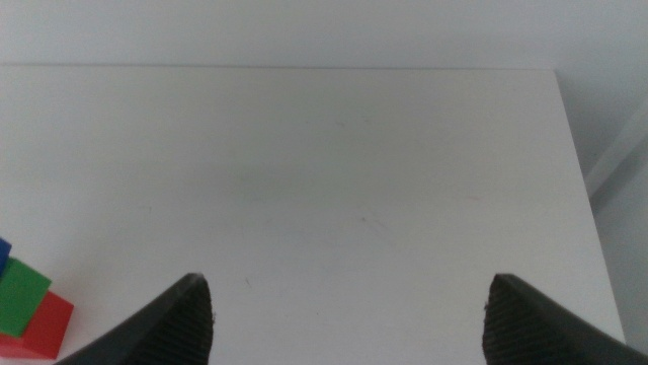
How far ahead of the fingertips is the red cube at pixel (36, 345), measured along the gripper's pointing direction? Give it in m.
0.205
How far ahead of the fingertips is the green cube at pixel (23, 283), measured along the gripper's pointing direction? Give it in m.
0.200
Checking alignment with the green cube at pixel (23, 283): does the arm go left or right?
left
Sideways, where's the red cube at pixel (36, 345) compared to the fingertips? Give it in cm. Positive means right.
-24.2
